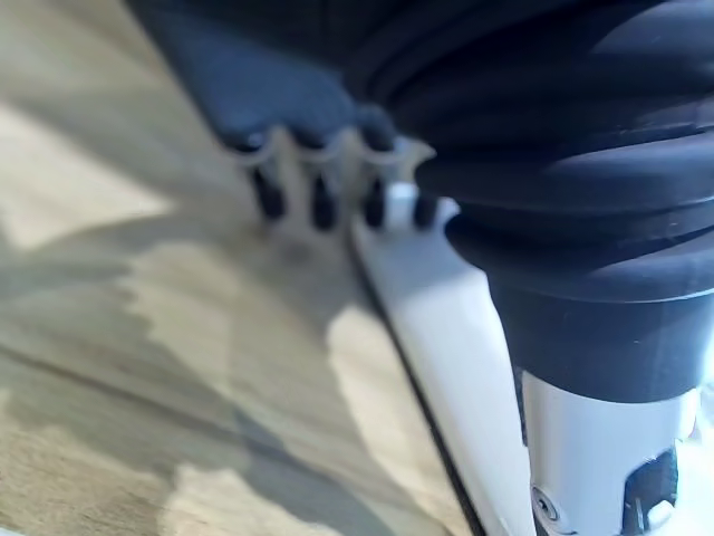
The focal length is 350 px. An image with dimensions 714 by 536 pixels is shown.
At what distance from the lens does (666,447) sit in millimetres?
85

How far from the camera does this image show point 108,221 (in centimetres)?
16.7

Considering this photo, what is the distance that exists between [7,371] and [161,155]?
0.122 metres

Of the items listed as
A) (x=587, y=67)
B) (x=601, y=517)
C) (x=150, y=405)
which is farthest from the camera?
(x=150, y=405)

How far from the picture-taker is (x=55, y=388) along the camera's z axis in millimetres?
135

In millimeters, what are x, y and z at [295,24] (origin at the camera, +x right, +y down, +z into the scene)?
(-13, -49, 65)

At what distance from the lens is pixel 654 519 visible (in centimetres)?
10.6

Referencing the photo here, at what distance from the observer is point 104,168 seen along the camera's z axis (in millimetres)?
175

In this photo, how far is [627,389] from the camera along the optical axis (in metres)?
0.076

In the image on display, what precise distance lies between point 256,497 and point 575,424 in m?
0.131

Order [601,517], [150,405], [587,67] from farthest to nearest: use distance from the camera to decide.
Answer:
1. [150,405]
2. [601,517]
3. [587,67]

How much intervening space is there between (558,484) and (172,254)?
0.183 metres

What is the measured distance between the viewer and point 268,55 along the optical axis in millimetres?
83

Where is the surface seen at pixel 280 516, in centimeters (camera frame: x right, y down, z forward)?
(-3.7, 9.9, 15.2)

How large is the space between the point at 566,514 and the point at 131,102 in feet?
0.900

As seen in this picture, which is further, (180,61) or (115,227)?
(115,227)

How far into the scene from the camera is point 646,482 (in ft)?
0.315

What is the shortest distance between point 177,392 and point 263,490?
0.057m

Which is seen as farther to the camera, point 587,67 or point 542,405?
point 542,405

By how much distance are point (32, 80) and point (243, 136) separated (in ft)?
0.510

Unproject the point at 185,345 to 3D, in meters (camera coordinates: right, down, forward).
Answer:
(-0.083, 0.027, 0.162)

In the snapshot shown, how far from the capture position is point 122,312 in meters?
0.155

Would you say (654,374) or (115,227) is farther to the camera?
(115,227)
